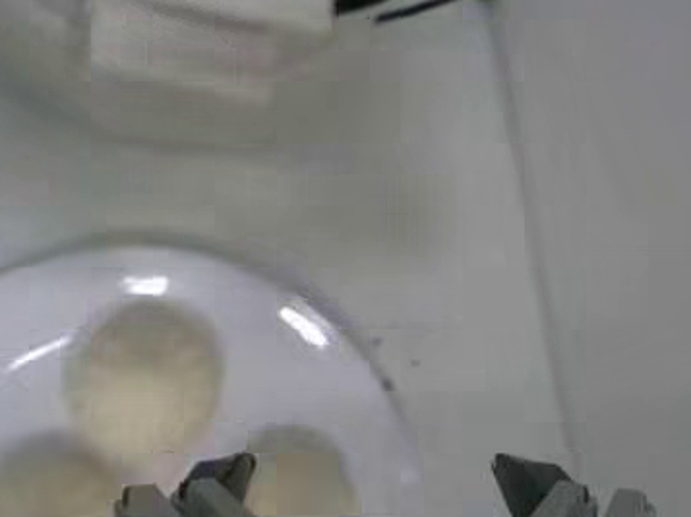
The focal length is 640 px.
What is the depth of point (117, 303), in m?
0.353
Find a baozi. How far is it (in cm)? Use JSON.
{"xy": [142, 374], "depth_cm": 35.3}
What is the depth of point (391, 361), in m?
0.405
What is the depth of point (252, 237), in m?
0.390
